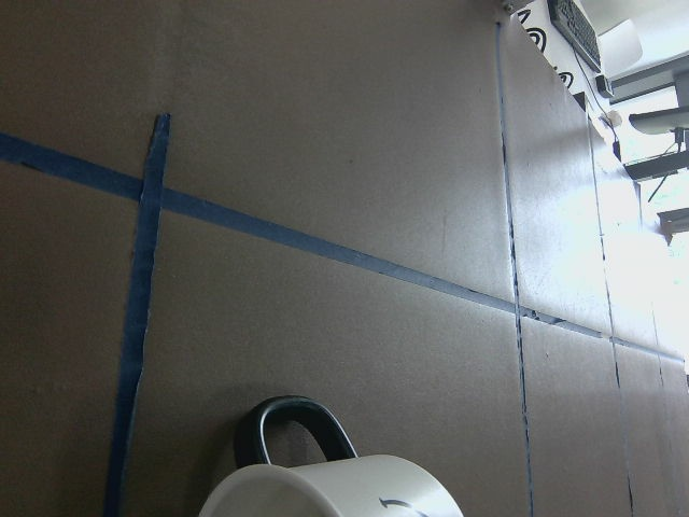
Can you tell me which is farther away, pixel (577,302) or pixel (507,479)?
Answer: pixel (577,302)
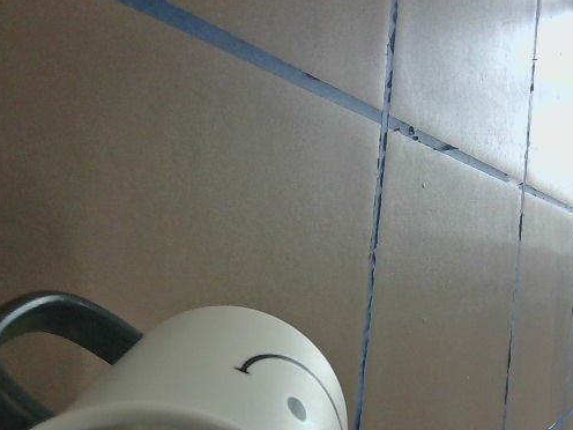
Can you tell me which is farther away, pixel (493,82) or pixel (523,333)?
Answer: pixel (523,333)
